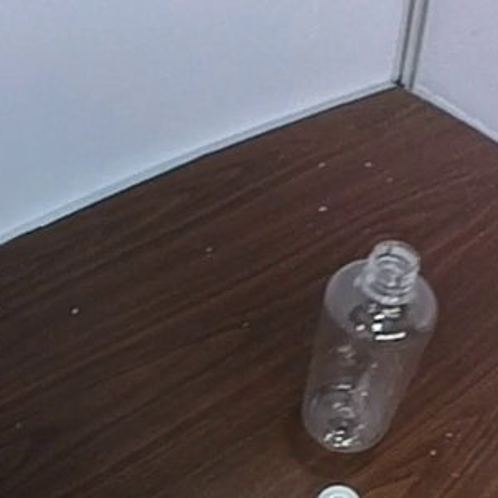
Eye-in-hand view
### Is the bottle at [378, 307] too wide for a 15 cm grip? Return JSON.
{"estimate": false}

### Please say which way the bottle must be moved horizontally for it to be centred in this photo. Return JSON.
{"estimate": "left"}

